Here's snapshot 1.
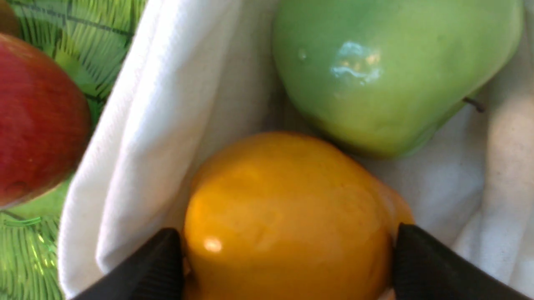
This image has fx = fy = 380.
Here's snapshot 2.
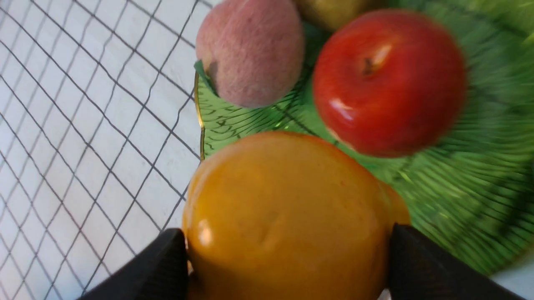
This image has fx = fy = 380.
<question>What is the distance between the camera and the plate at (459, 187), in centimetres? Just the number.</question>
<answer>21.6</answer>
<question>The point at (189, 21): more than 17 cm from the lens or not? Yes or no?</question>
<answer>yes</answer>
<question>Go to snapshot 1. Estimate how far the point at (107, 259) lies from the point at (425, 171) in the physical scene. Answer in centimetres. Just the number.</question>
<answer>12.1</answer>
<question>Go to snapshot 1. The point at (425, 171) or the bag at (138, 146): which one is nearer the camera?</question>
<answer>bag at (138, 146)</answer>
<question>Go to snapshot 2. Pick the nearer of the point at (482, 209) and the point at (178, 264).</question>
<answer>point at (178, 264)</answer>
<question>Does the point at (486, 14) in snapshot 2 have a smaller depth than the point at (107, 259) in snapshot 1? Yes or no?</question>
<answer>no</answer>
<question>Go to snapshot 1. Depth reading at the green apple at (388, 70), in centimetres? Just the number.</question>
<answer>9.3</answer>
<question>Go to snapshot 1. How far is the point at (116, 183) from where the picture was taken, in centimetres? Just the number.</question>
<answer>9.5</answer>
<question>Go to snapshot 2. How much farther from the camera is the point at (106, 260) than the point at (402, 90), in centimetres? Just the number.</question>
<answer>19.4</answer>
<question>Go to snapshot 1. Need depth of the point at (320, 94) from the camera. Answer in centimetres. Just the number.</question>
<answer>10.5</answer>
